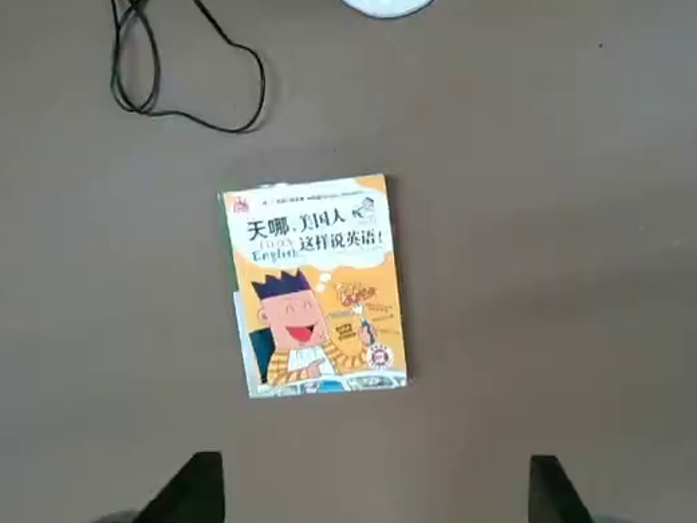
<question>how far left or right do the fingers have to go to be in line with the orange-yellow book
Roughly is fine.</question>
<answer>0.09 metres left</answer>
<question>Along the approach axis only, how far from the fingertips to the orange-yellow book? Roughly is fine.</question>
<answer>0.42 metres</answer>
